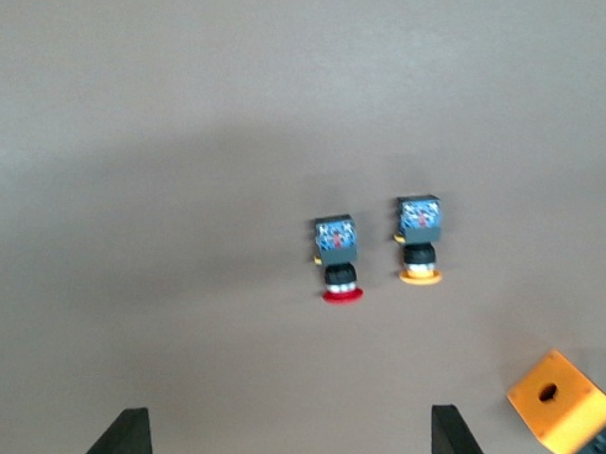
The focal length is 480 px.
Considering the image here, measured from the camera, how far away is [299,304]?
46.0 centimetres

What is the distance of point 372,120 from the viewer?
0.42 meters

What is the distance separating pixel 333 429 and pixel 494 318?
0.20m

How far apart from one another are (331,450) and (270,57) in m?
0.40

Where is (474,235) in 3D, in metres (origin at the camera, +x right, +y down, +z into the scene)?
(0.162, 0.008, 0.444)

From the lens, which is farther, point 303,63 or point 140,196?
point 140,196

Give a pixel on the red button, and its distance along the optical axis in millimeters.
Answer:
[340, 263], 434 millimeters

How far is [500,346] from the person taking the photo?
1.556 ft

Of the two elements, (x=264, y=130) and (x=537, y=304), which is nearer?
(x=264, y=130)

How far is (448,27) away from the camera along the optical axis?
39.8 centimetres

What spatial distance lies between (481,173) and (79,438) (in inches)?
18.89

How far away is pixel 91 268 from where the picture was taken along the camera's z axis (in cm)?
44.8

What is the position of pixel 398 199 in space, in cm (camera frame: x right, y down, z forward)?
(8.7, -2.5, 43.5)

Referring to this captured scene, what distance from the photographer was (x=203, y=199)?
1.421 ft

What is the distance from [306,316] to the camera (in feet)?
1.52

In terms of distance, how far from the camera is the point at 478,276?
0.46m

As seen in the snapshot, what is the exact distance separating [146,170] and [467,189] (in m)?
0.29

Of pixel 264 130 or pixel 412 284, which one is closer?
pixel 264 130
